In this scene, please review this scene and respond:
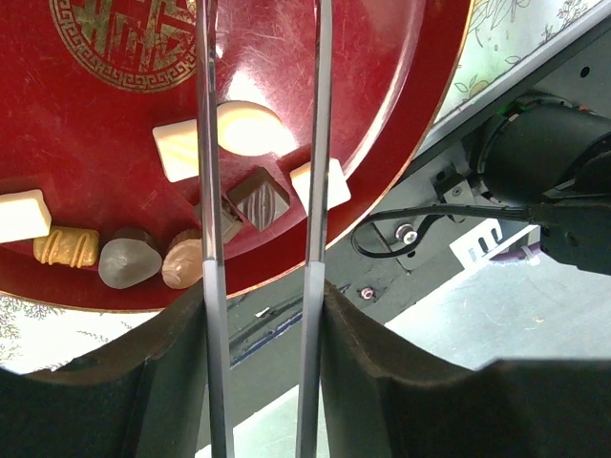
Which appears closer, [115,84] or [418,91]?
[115,84]

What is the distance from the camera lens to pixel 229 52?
0.19 meters

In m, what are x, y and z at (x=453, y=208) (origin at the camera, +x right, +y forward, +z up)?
(0.095, 0.272, 0.013)

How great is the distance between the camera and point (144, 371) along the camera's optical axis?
6.7cm

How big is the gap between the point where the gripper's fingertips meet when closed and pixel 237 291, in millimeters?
92

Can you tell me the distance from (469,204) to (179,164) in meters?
0.19

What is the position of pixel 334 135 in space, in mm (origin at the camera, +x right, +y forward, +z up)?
(16, 233, 53)

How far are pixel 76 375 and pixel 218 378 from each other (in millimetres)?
61

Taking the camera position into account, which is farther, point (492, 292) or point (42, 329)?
point (492, 292)

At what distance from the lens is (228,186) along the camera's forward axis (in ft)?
0.75

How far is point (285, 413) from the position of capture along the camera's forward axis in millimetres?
347

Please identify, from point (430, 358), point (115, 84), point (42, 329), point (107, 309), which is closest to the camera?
point (430, 358)

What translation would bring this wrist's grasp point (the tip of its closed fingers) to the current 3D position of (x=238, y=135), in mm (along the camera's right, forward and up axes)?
(-19, 56, 67)

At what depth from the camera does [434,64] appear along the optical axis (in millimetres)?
215

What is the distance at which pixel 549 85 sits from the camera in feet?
0.84

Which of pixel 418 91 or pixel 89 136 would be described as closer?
pixel 89 136

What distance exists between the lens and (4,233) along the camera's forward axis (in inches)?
7.31

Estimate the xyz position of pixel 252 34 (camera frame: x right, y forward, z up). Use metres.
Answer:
(-0.025, 0.194, 0.092)

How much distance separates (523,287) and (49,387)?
1.250 ft

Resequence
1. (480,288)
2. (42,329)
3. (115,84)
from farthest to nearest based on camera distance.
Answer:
(480,288)
(42,329)
(115,84)

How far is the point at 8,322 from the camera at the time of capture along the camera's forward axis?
0.23 metres

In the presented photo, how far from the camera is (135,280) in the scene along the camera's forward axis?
0.718 ft

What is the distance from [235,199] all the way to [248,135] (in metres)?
0.04

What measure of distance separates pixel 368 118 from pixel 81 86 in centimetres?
14.8

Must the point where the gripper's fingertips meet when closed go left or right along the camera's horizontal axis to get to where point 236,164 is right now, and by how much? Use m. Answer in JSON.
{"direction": "left", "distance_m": 0.024}

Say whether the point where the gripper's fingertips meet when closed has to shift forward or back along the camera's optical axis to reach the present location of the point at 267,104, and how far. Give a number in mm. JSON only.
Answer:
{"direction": "forward", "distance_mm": 64}

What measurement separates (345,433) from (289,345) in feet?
0.74
